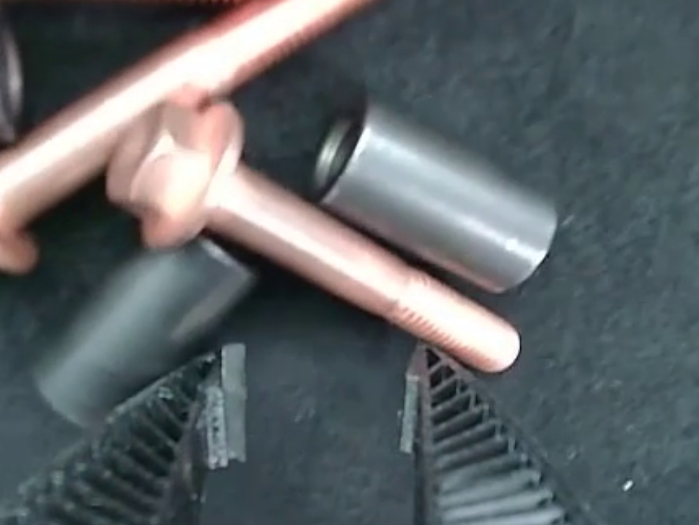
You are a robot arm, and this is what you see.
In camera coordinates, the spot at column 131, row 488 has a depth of 3.6 in.
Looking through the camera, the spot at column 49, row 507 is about 3.4 in away.
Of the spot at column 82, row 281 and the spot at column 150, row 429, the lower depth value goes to the spot at column 150, row 429.
